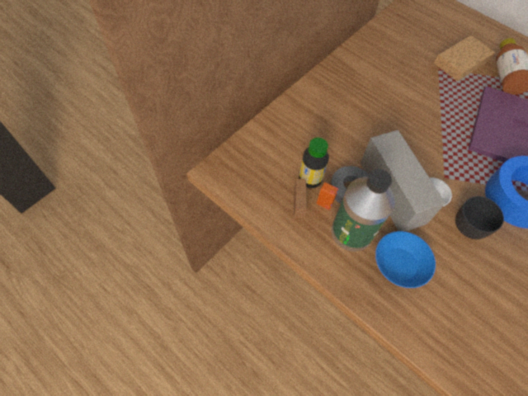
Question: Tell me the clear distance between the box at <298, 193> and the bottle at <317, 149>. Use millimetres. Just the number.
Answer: 5

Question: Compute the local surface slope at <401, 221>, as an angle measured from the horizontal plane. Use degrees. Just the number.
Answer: 90

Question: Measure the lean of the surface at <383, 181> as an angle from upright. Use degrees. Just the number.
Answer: 90

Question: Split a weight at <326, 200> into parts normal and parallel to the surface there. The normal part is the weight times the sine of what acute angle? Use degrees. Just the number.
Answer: 0

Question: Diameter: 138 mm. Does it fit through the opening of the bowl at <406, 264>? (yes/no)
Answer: No.

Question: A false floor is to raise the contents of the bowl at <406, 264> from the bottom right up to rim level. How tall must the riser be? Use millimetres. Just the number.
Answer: 23

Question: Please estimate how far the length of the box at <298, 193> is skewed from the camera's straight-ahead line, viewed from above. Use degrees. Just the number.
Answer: 1

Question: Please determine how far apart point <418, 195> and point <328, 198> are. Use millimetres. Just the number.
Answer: 138

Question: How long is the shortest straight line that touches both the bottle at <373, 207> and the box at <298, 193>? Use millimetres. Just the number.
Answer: 47

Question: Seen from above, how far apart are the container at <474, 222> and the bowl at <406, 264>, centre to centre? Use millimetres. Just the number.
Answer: 155

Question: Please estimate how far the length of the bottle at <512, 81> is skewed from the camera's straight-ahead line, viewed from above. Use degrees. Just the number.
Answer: 3

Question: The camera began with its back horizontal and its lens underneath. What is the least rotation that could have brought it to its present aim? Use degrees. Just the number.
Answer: 29

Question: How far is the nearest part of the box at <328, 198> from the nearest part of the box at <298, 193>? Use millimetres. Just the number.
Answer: 21

